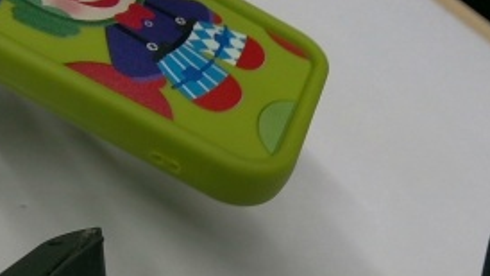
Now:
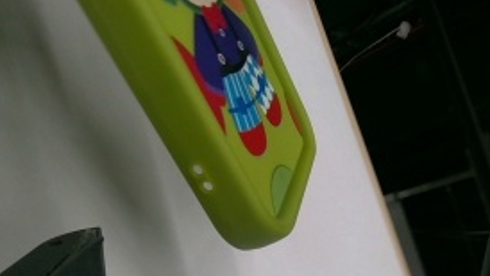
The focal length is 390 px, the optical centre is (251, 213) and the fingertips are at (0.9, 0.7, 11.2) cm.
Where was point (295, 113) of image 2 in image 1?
[290, 42]
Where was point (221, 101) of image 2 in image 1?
[158, 84]
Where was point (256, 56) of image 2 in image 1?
[209, 18]
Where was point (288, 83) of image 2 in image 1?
[267, 19]
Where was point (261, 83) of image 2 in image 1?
[223, 38]
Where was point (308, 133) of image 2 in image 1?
[314, 53]
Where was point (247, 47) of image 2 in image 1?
[191, 17]
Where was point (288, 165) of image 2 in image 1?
[287, 97]
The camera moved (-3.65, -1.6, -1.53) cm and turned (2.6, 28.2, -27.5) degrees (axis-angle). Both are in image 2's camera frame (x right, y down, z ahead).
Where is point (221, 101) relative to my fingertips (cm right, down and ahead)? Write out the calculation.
Same point in image 1: (158, 84)
Lens distortion: small
Corrected for the turn = (158, 84) rotated by (-2.6, -28.2, 27.5) degrees = (13, -10)
Shift in x = 13 - 221 = -208 px
Pixels from centre = 13 - 251 = -238 px
Depth = (focal length · move right - pixels from centre · move ahead) / shift = (390 · (-3.65) - (-238) · (-1.53)) / (-208) = (-1423.5 - 364.14) / (-208) = -1787.64 / (-208) = 8.6 cm
Right of the camera = (x - centre x) · depth / focal length = (221 - 251) · 8.6 / 390 = -0.7 cm
Down from the camera = (y - centre y) · depth / focal length = (101 - 213) · 8.6 / 390 = -2.5 cm
Offset = (right, down, depth) - fingertips = (-0.7, -2.5, 8.6) - (0.9, 0.7, 11.2) = (-1.6, -3.2, -2.6) cm
Between the fingers? no
